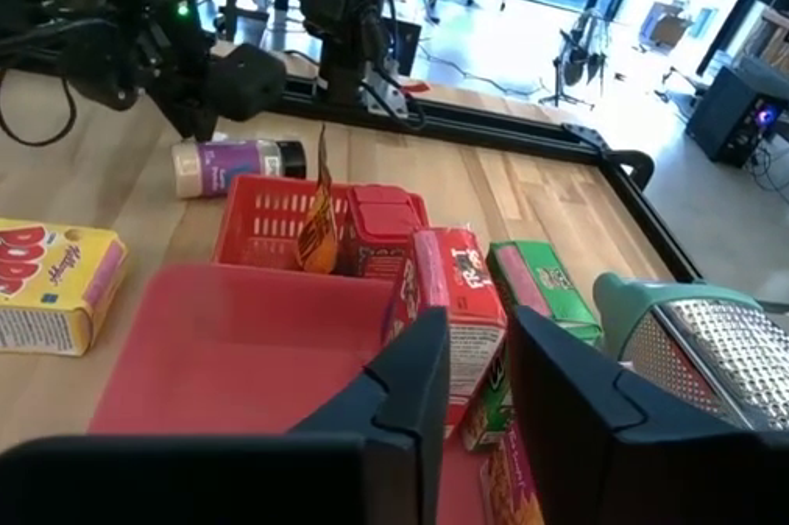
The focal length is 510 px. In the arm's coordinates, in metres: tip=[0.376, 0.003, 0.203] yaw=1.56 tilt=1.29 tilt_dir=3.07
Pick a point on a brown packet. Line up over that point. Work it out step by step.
Brown packet: at (317, 226)
Going straight down, the gripper lands: below the image
Offset right in the image ≈ -0.070 m
Offset up in the image ≈ 0.218 m
Image right, in the arm's axes = (cos(yaw), sin(yaw)) = (cos(1.56), sin(1.56)) = (0.011, 1.000)
Image up, in the arm's axes = (-sin(yaw), cos(yaw)) = (-1.000, 0.011)
Move = offset right × image right + offset up × image up = -0.070 × (0.011, 1.000) + 0.218 × (-1.000, 0.011) = (-0.219, -0.068) m
Goal = tip + move = (0.376, 0.003) + (-0.219, -0.068) = (0.157, -0.065) m
Length of the move = √((-0.219)² + (-0.068)²) = 0.229 m
Lined up to begin with (within 0.02 m)? 0.229 ≥ 0.02, so no
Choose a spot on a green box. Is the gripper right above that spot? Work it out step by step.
Green box: at (544, 290)
Going straight down, the gripper lands: below the image
Offset right in the image ≈ 0.064 m
Offset up in the image ≈ 0.125 m
Image right, in the arm's axes = (cos(yaw), sin(yaw)) = (cos(1.56), sin(1.56)) = (0.011, 1.000)
Image up, in the arm's axes = (-sin(yaw), cos(yaw)) = (-1.000, 0.011)
Move = offset right × image right + offset up × image up = 0.064 × (0.011, 1.000) + 0.125 × (-1.000, 0.011) = (-0.124, 0.065) m
Goal = tip + move = (0.376, 0.003) + (-0.124, 0.065) = (0.252, 0.068) m
Length of the move = √((-0.124)² + 0.065²) = 0.140 m
Lined up (within 0.02 m)? 0.140 ≥ 0.02, so no
